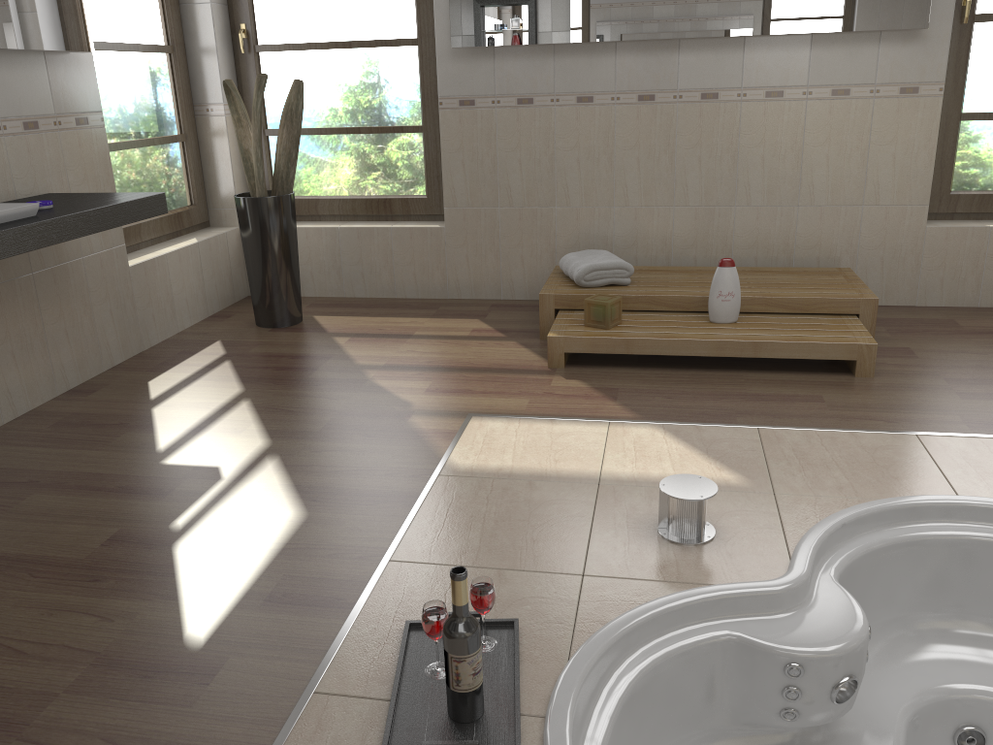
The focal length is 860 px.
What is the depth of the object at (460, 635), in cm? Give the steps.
Endpoints: (459, 566), (466, 723)
Real size ≈ 29.1 cm
Apparent size = sqrt((466 - 459)^2 + (723 - 566)^2) = 157 px
Depth = focal length * real size / apparent size = 860 * 29.1 / 157 = 159.4 cm
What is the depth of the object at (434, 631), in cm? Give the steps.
Endpoints: (436, 599), (432, 677)
Real size ≈ 15.8 cm
Apparent size = sqrt((436 - 432)^2 + (677 - 599)^2) = 78 px
Depth = focal length * real size / apparent size = 860 * 15.8 / 78 = 174.2 cm
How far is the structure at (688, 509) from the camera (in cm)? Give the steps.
Endpoints: (688, 474), (688, 544)
Real size ≈ 18.4 cm
Apparent size = 544 - 474 = 70 px
Depth = focal length * real size / apparent size = 860 * 18.4 / 70 = 226.1 cm
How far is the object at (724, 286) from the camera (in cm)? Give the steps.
Endpoints: (724, 257), (724, 323)
Real size ≈ 27.5 cm
Apparent size = 323 - 257 = 66 px
Depth = focal length * real size / apparent size = 860 * 27.5 / 66 = 358.3 cm
